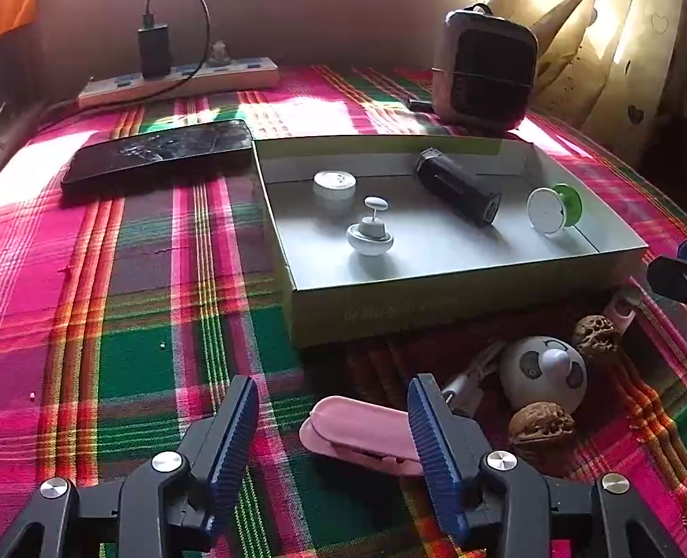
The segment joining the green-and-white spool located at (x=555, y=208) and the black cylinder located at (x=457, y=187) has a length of 73 mm.
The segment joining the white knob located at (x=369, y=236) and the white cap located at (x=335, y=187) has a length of 48 mm.
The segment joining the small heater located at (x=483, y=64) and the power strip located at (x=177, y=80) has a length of 352 mm.
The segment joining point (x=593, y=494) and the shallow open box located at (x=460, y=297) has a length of 121 mm.
